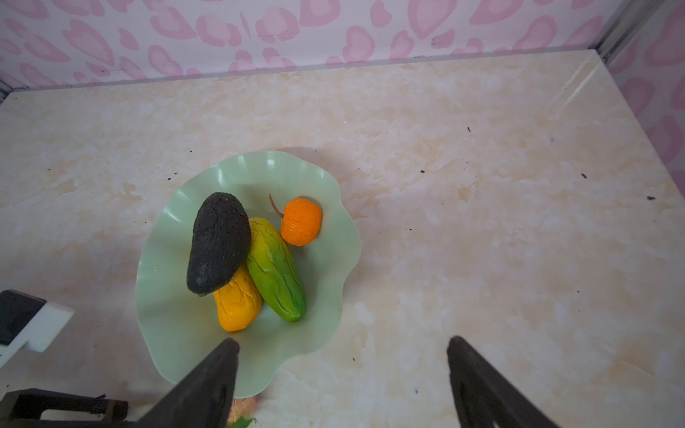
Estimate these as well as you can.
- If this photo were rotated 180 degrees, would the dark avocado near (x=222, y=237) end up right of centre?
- yes
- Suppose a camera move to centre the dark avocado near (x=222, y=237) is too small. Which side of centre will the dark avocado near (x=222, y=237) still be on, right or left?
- left
